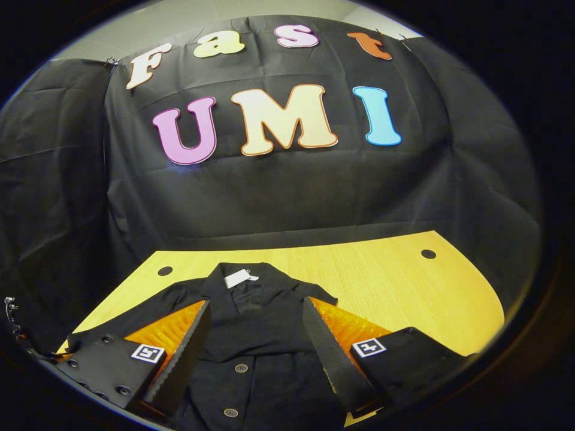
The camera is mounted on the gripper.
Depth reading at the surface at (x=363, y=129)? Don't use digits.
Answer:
Sixty-five centimetres
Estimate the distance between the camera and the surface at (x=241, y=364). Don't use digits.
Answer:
Twenty-two centimetres
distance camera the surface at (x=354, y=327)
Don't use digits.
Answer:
Nine centimetres
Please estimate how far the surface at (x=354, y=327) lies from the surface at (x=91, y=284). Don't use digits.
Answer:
Ninety-two centimetres
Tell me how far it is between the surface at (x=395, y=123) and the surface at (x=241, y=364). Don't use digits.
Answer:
Ninety-five centimetres
